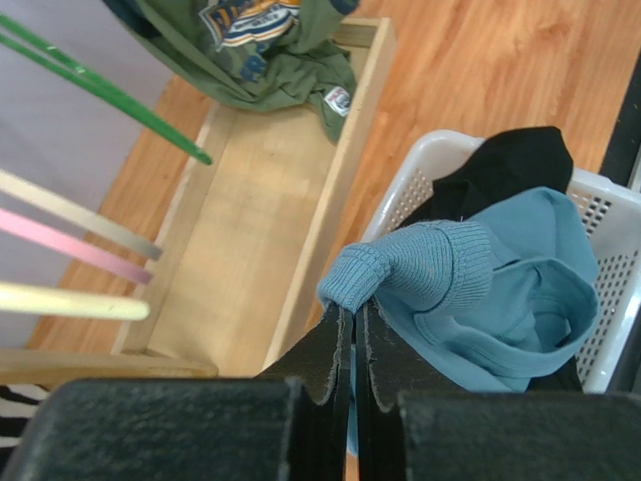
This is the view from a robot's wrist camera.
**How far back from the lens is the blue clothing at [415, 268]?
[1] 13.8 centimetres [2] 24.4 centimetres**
1

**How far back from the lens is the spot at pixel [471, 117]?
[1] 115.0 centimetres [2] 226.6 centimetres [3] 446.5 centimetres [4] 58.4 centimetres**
4

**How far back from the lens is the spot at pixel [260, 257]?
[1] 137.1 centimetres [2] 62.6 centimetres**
2

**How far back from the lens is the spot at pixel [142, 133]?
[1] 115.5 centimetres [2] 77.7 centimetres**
2

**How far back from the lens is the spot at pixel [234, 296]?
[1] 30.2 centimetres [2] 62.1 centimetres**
2

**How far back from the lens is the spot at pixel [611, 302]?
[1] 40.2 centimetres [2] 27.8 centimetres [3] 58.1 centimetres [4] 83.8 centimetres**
1

